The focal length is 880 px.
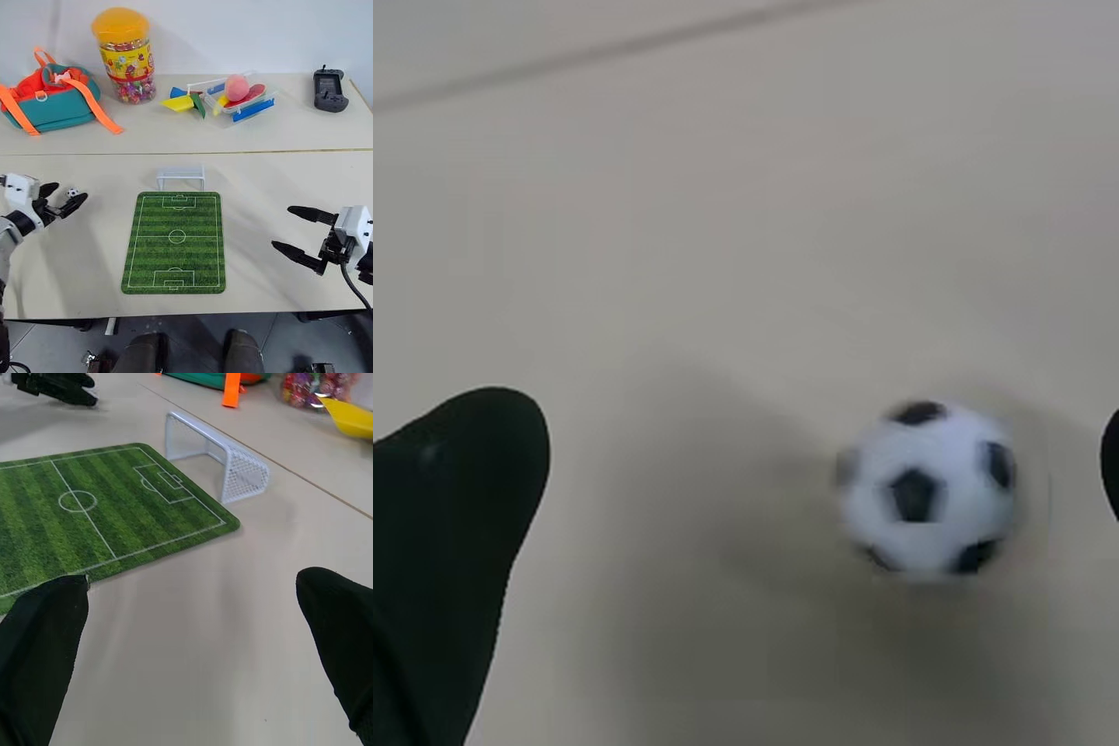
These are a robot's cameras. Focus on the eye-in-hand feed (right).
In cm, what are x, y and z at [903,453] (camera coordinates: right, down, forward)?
(2.0, 1.0, 11.1)

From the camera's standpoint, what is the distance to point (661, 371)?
0.141 metres

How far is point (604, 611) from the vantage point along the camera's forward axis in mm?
105

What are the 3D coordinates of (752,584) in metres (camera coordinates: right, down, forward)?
(0.001, 0.027, 0.111)

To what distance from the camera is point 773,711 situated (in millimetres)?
102

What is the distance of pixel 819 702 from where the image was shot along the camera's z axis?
0.102 metres

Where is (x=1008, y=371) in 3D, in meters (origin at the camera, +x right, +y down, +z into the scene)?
(0.040, 0.000, 0.132)

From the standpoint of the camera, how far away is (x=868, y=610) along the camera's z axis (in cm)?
10.9

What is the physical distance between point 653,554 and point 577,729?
0.024 meters

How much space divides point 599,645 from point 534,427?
2.7 cm

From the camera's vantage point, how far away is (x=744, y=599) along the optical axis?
11.0cm

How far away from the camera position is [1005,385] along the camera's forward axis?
0.426ft

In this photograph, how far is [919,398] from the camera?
0.428ft

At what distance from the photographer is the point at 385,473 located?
0.074 m

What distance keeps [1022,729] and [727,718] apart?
3.3 centimetres

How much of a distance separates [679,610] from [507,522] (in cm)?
2.8

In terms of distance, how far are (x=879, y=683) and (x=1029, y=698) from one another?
0.017m
